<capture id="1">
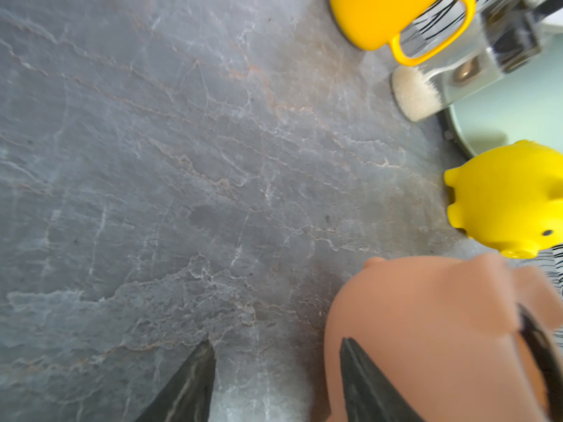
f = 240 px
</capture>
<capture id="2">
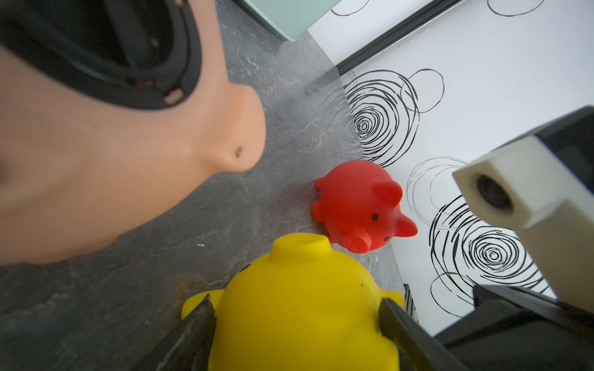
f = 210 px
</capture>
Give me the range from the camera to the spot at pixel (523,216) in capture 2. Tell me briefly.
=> Close to 9.0 cm.
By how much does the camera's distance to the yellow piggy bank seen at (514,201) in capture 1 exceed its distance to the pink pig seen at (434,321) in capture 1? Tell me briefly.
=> 15.5 cm behind.
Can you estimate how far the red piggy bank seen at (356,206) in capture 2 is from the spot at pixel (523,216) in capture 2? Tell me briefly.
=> Around 15.0 cm.
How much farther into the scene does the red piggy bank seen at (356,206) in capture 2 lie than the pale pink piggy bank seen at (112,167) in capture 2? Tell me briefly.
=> About 19.7 cm further away.
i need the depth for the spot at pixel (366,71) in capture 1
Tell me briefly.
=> About 25.1 cm.
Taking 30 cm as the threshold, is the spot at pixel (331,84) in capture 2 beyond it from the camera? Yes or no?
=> yes
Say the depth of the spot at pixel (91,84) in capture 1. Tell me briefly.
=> That's 10.6 cm.
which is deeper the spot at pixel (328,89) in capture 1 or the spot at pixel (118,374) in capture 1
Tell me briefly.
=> The spot at pixel (328,89) in capture 1 is more distant.
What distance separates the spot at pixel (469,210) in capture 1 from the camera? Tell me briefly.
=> Roughly 27.6 cm from the viewpoint.
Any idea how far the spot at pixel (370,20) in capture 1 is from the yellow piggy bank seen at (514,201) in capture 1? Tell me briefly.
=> Close to 21.7 cm.
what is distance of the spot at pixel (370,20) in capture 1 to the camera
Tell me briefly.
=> Somewhere near 21.5 cm.
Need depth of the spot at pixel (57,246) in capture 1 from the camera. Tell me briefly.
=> The depth is 8.9 cm.
